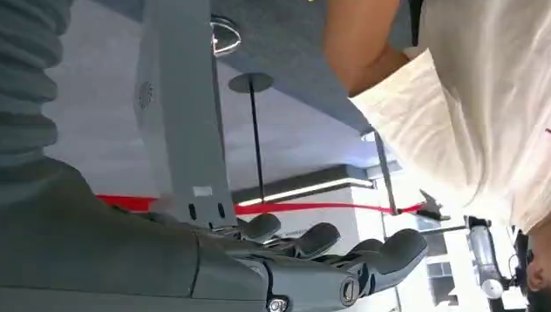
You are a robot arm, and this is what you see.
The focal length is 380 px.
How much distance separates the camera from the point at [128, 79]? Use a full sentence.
The point at [128, 79] has a depth from the camera of 7 feet.
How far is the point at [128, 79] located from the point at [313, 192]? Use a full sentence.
The real-world distance between the point at [128, 79] and the point at [313, 192] is approximately 12 feet.
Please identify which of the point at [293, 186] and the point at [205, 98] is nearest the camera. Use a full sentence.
Between the point at [293, 186] and the point at [205, 98], the one closer to the camera is the point at [205, 98].
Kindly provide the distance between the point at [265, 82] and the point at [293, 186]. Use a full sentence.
Taking depth into account, the point at [265, 82] and the point at [293, 186] are 10 feet apart.
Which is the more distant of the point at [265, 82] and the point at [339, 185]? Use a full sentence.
Comparing the point at [339, 185] and the point at [265, 82], the more distant object is the point at [339, 185].
